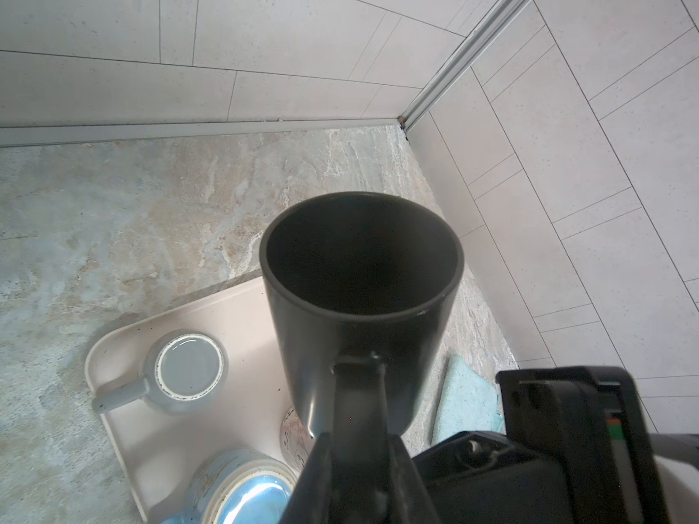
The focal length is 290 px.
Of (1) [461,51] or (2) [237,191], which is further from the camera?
(1) [461,51]

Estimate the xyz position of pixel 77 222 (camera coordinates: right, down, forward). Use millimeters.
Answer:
(-302, -41, 332)

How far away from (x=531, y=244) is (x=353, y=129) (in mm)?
461

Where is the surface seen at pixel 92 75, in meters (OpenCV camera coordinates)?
(-0.290, -0.197, 0.347)

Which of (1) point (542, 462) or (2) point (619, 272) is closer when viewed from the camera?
(1) point (542, 462)

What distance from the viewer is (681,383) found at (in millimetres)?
527

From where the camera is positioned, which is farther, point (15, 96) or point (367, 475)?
point (15, 96)

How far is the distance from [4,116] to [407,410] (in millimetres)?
503

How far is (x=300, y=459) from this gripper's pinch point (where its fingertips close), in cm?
30.3

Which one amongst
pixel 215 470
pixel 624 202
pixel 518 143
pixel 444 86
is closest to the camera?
pixel 215 470

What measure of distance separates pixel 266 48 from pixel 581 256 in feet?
2.193

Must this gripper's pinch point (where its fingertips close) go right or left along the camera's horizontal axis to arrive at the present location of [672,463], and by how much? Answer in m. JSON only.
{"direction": "right", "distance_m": 0.102}

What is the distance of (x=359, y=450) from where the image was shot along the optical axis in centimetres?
7.7

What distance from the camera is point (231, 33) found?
1.262 feet

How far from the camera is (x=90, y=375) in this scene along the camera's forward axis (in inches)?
11.39

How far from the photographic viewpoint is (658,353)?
0.541 m

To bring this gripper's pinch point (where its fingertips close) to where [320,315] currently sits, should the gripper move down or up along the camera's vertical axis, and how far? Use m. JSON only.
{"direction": "up", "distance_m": 0.040}

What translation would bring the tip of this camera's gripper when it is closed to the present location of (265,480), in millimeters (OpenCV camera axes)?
(-71, 116, 148)

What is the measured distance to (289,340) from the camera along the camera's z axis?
10.7 centimetres

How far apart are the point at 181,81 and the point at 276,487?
466mm

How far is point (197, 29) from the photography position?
0.361 metres

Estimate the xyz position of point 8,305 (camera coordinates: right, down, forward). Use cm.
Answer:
(-32.5, 3.9, 28.1)

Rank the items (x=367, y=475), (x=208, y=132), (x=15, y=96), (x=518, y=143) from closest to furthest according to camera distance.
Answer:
(x=367, y=475)
(x=15, y=96)
(x=208, y=132)
(x=518, y=143)

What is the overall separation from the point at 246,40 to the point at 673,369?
34.74 inches

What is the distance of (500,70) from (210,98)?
1.829 feet

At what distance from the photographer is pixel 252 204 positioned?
1.482 ft

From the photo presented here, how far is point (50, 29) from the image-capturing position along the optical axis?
296mm
